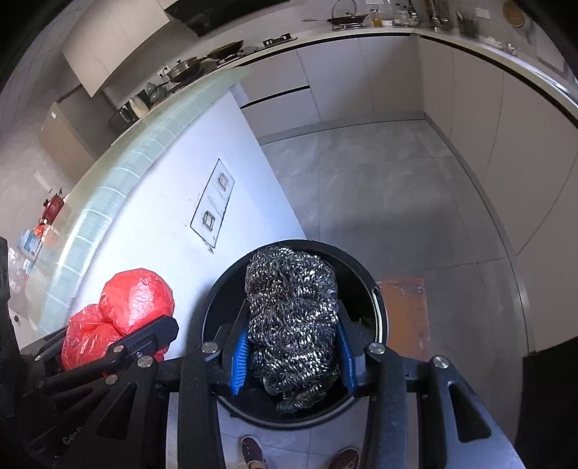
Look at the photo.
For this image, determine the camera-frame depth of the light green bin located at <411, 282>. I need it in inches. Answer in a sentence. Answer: I can't find the light green bin in this picture.
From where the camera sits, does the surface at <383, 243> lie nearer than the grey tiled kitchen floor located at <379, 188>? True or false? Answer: True.
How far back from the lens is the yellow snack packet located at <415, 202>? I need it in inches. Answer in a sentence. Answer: I can't answer that: there isn't a yellow snack packet in the photo.
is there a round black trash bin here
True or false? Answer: True.
